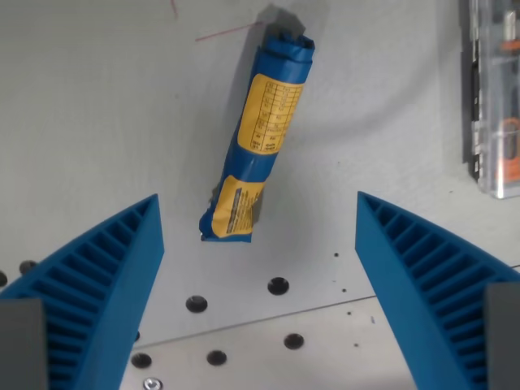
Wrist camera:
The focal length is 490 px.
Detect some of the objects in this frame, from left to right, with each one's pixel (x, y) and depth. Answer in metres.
blue wrapped tube: [280, 69], 0.297 m
clear plastic case: [495, 25], 0.310 m

